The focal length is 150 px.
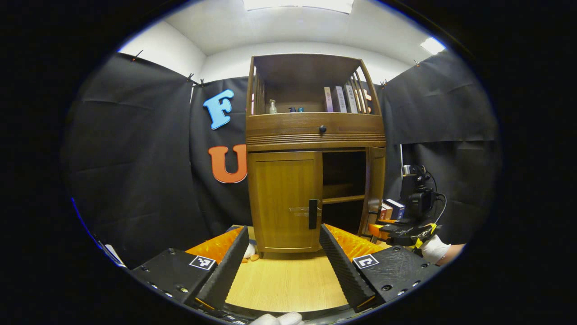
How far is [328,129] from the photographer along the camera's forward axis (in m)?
0.487

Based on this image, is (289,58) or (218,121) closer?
(289,58)

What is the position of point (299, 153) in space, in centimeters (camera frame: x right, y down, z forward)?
(4.5, -4.2, 49.4)

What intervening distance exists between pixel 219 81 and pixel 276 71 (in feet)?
1.910

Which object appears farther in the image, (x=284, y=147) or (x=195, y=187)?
(x=195, y=187)

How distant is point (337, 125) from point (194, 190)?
1.005 m

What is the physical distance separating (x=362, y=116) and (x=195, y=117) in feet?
3.500

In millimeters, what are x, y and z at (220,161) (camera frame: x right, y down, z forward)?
(-457, -24, 927)

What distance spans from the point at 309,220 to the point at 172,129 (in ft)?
3.244

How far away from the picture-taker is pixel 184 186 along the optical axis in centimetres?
78.6

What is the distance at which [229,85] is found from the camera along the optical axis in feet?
2.965

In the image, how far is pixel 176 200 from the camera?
2.317 feet

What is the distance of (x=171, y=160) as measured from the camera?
0.703 metres

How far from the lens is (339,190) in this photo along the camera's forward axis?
713 mm

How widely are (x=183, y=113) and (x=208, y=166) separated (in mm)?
488

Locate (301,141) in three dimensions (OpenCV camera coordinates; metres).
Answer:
(0.052, -0.091, 0.489)

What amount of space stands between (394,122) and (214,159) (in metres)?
1.478

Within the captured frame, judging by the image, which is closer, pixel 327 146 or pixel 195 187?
pixel 327 146

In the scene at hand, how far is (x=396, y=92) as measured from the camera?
801mm

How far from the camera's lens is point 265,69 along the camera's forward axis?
1.996 feet

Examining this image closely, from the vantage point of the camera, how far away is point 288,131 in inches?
19.25
